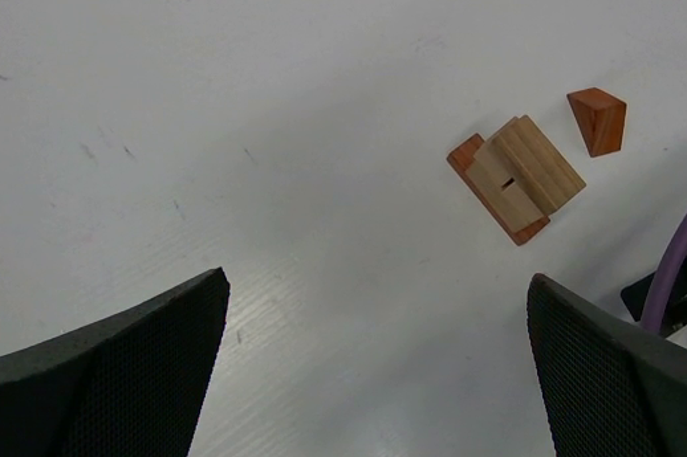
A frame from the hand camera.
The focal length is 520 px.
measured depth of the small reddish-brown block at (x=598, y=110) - 40.9 cm
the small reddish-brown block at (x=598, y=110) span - 5.6 cm
